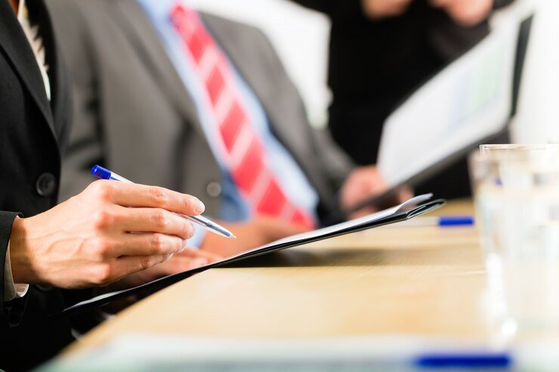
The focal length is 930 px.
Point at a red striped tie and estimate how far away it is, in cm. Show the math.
Pixel: (234, 123)
Endpoints: (178, 4), (282, 219)
Span in the image = √((282 - 178)² + (219 - 4)²) = 239 px
Real span ≈ 37.7 cm
Distance from the camera = focal length × real span / span in the image = 930 × 37.7 / 239 = 146.7 cm
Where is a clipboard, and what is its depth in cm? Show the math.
Pixel: (277, 245)
Endpoints: (54, 315), (443, 200)
Span in the image = √((443 - 54)² + (315 - 200)²) = 406 px
Real span ≈ 26.3 cm
Distance from the camera = focal length × real span / span in the image = 930 × 26.3 / 406 = 60.2 cm
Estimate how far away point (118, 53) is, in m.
1.303
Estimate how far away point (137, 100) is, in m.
1.268
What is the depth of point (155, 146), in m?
1.257
